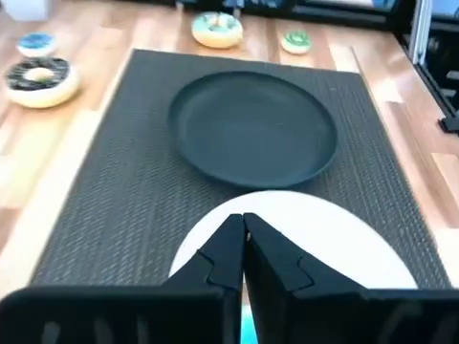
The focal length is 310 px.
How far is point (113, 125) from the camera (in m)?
0.37
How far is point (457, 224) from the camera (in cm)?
31.7
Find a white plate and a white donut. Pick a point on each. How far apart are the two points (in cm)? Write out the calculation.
White plate: at (332, 234), depth ≈ 28.2 cm
White donut: at (217, 30), depth ≈ 49.4 cm
Gap across the image ≈ 30.5 cm
Depth gap = 49.4 − 28.2 = 21.2 cm
Total distance = √(gap across the image² + depth gap²) = √(30.5² + 21.2²) = 37.1 cm
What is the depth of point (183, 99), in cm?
37.5
